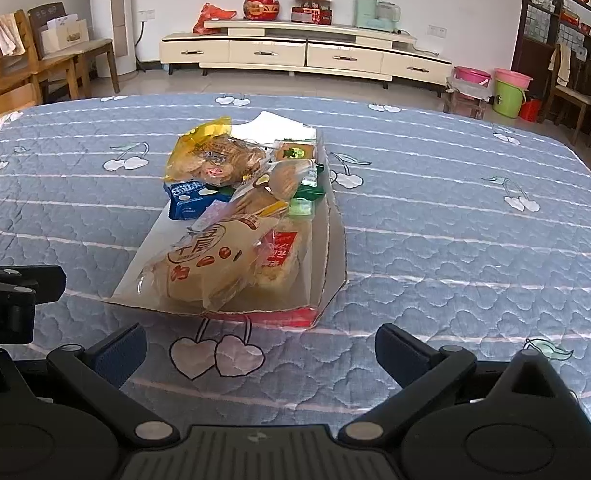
1. Which one's nearer, the blue cookie pack at [191, 195] or the surface at [424, 59]? Use a full sentence.
Of the blue cookie pack at [191, 195] and the surface at [424, 59], the one in front from the camera's view is the blue cookie pack at [191, 195].
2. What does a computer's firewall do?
Filters network traffic
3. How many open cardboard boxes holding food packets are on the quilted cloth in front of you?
One
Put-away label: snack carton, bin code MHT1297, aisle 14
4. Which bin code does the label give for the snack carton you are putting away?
MHT1297
5. Compute the depth of the surface at [534, 198] in camera coordinates. (Unit: mm) Use a full sentence.
Seen from the camera, the surface at [534, 198] lies at a depth of 443 mm.
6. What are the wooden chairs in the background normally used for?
Sitting on
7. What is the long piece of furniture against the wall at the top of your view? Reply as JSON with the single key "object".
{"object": "low cabinet with drawers"}
8. Is it more than 1100 mm from the camera to the surface at [263, 29]? Answer yes or no.
Yes
